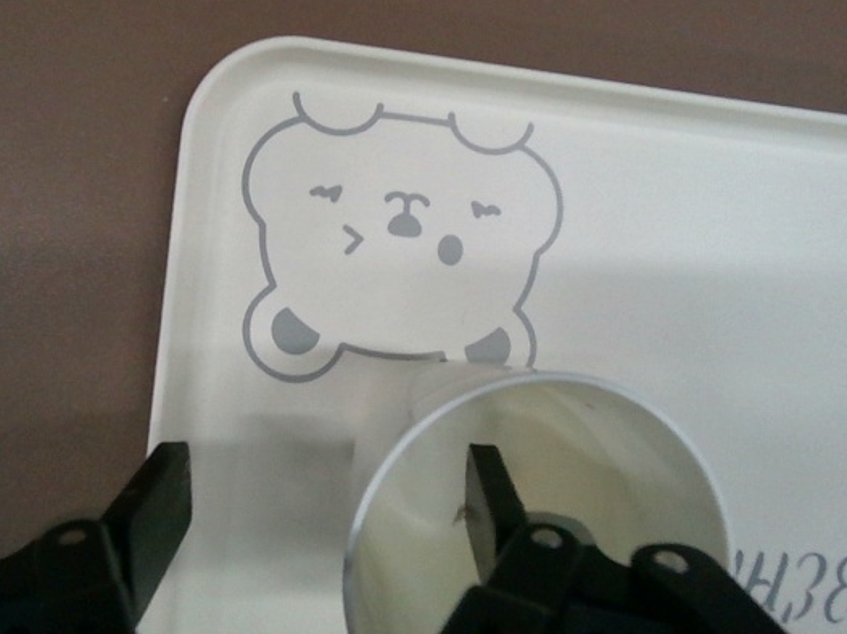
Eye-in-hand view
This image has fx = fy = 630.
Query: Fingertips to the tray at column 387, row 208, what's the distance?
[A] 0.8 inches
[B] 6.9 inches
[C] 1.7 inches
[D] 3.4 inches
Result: D
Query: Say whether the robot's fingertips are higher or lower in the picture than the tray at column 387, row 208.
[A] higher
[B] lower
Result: B
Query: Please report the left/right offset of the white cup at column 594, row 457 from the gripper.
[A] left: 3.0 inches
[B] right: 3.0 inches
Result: B
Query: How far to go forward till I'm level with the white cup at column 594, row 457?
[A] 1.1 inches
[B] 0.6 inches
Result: B
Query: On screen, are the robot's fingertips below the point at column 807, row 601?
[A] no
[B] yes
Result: A
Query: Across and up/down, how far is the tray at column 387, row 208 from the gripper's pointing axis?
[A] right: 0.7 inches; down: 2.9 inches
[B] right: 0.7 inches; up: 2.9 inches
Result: B
